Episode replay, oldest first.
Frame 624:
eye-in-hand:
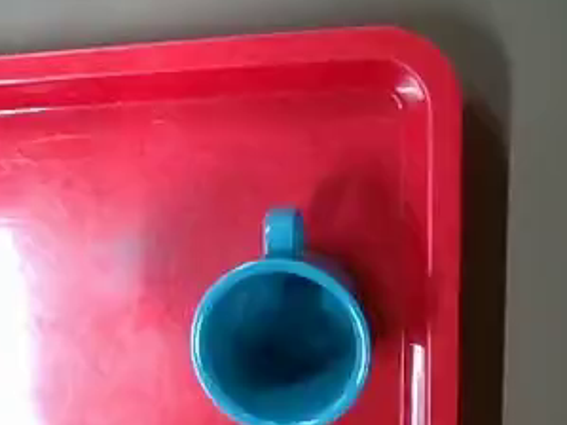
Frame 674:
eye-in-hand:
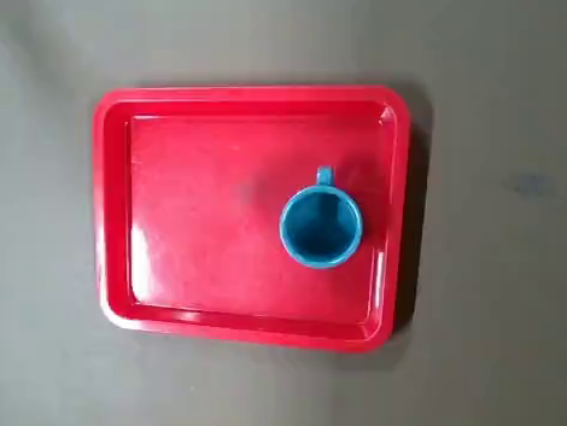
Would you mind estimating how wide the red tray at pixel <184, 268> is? ~35.7 centimeters
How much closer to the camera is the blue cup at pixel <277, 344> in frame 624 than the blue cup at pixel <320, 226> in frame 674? 12.2 centimeters
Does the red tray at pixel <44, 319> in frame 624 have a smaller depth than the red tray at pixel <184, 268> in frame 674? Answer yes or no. yes
